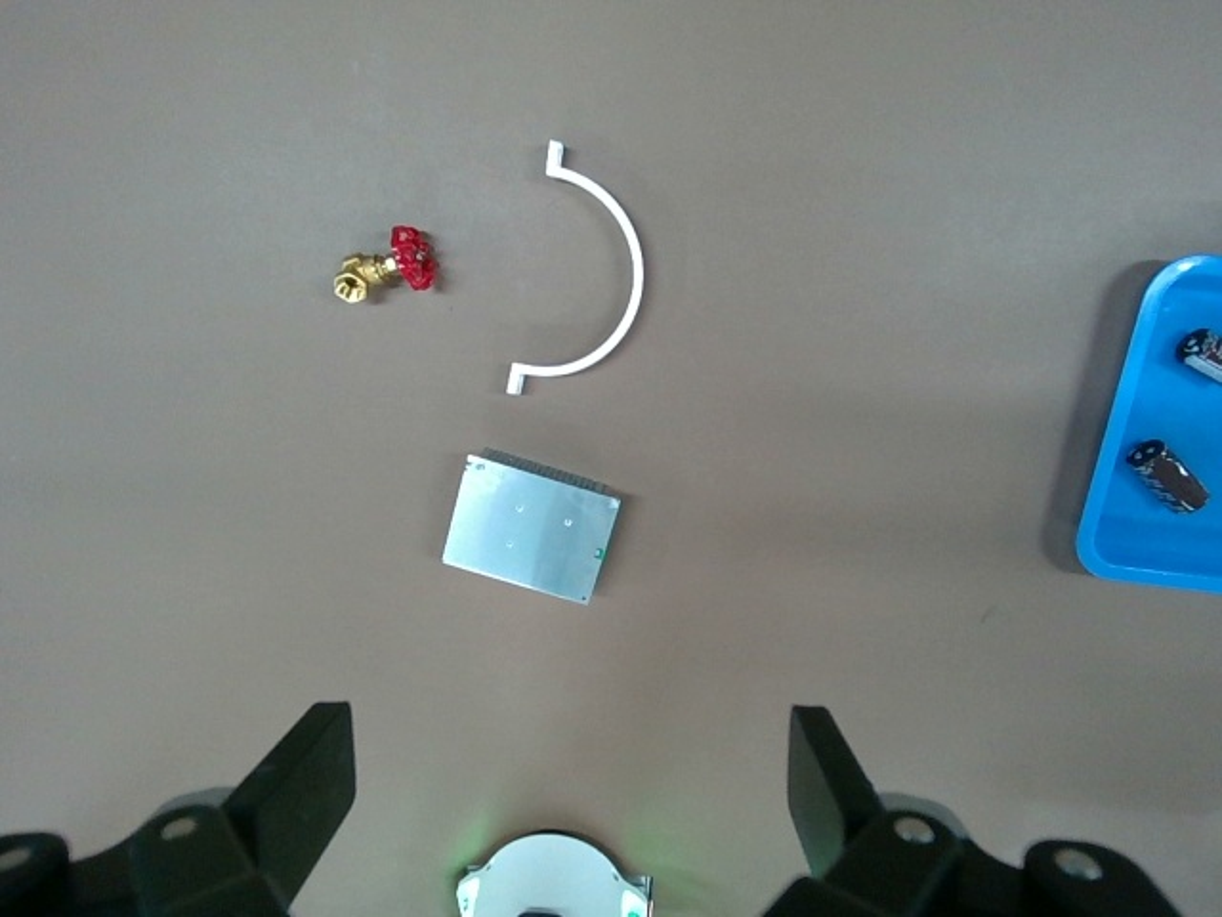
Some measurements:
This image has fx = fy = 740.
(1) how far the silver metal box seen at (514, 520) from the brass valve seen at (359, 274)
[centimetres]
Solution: Roughly 23.0 centimeters in a straight line.
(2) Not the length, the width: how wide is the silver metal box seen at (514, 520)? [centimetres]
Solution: My estimate is 13.3 centimeters.
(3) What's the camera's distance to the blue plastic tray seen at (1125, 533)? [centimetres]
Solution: Its depth is about 63.2 centimeters.
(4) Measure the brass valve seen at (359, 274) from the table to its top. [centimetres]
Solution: I'd say 3.2 centimeters.
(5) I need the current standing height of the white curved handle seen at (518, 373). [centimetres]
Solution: It's 2.3 centimeters tall.
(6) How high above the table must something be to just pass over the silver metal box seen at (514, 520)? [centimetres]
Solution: It reaches 3.9 centimeters.
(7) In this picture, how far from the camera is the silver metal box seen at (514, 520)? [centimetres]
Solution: Looks like 61.3 centimeters.
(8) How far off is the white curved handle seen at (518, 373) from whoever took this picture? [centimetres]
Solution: 60.0 centimeters.
